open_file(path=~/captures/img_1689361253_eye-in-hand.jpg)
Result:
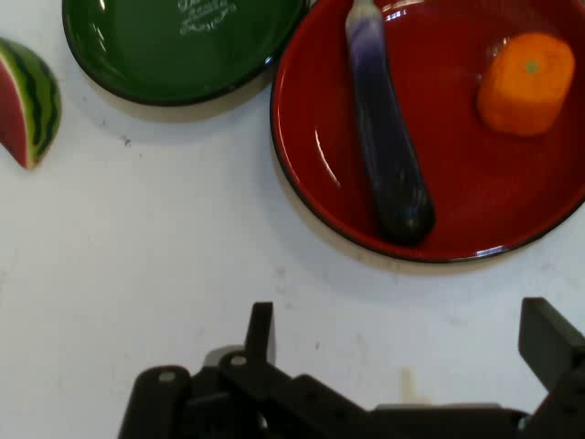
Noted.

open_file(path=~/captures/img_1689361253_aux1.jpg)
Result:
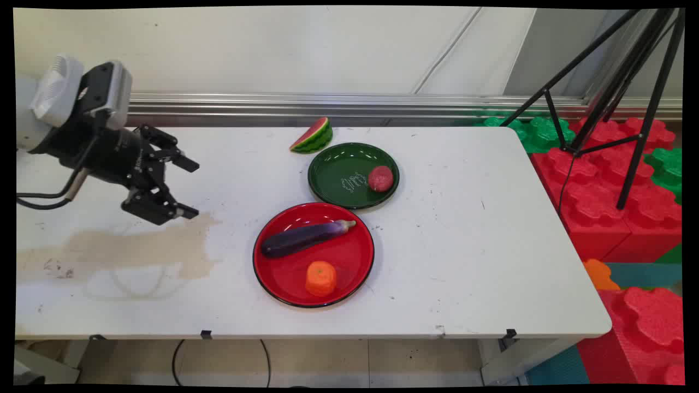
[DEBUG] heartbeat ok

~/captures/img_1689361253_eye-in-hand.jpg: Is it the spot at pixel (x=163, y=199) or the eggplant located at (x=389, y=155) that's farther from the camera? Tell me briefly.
The spot at pixel (x=163, y=199).
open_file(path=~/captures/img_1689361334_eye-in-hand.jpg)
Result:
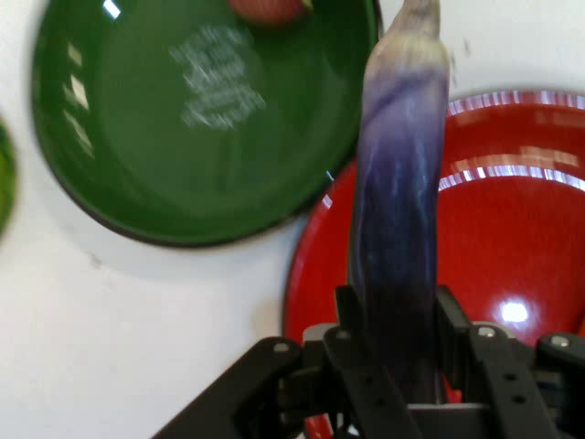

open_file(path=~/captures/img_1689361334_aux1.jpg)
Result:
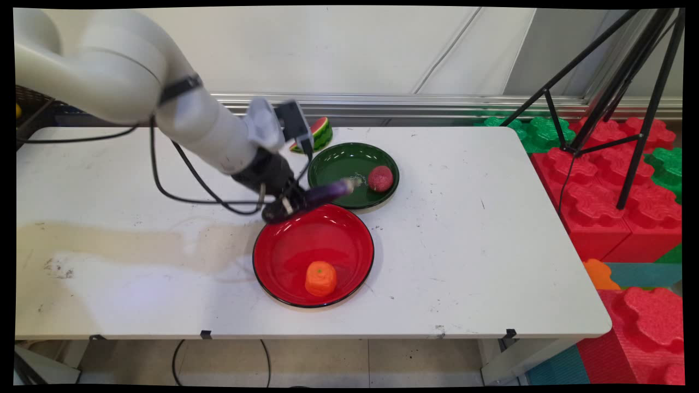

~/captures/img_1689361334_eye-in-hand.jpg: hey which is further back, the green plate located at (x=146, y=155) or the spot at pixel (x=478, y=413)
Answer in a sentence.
That's the green plate located at (x=146, y=155).
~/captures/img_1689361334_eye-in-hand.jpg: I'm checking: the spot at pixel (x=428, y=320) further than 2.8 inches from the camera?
Yes
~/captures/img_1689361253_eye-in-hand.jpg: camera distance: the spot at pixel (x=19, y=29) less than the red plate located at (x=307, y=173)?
No
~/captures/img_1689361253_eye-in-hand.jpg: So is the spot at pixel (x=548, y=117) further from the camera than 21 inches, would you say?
No
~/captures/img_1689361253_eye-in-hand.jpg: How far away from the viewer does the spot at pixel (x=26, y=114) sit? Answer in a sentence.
That's 18.1 inches.
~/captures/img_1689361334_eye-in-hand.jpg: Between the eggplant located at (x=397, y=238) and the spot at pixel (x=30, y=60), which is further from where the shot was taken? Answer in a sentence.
The farther one is the spot at pixel (x=30, y=60).
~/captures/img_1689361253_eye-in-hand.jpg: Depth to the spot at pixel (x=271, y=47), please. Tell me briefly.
Estimated at 18.1 inches.
